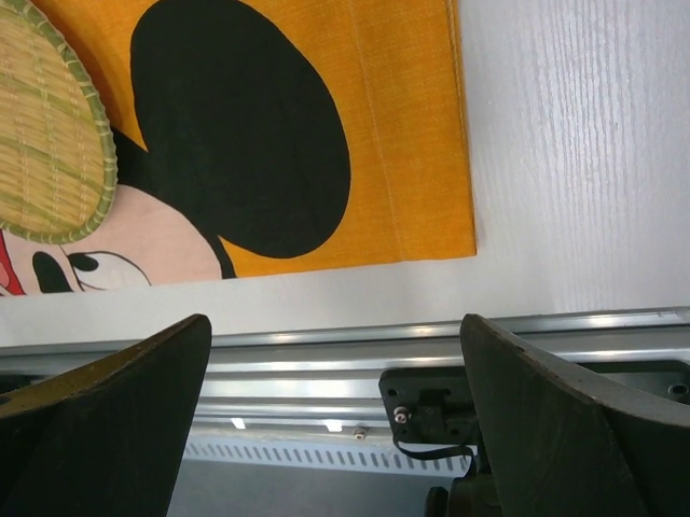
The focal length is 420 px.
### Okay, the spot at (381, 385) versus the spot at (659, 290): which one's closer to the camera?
spot at (659, 290)

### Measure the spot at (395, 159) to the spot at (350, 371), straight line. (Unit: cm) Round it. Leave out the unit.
18

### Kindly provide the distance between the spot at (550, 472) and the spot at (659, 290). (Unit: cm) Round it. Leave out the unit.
21

